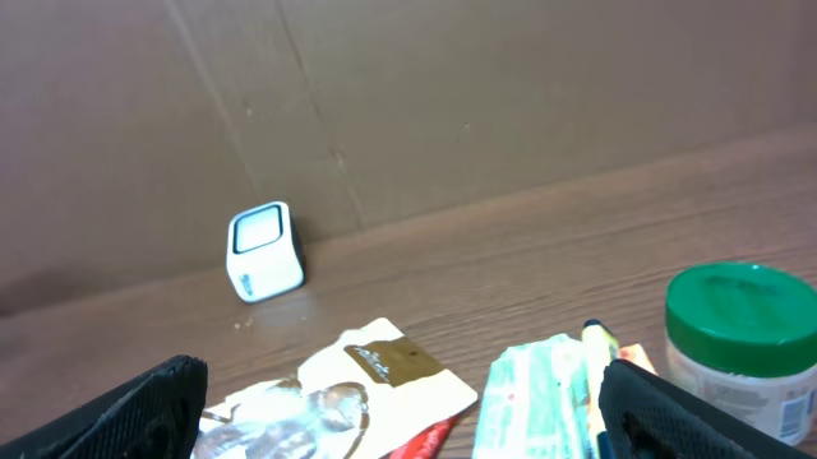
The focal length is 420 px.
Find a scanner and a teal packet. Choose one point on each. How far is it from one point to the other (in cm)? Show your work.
Scanner: at (266, 250), depth ≈ 54.2 cm
Teal packet: at (536, 395), depth ≈ 26.0 cm
Gap in the image plane ≈ 27.6 cm
Depth gap = 54.2 - 26.0 = 28.2 cm
Total distance = √(gap in the image plane² + depth gap²) = √(27.6² + 28.2²) = 39.5 cm
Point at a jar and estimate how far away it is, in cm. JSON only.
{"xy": [739, 333], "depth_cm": 19.8}
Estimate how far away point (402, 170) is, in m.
0.627
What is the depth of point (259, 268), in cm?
54.0
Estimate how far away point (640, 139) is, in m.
0.575
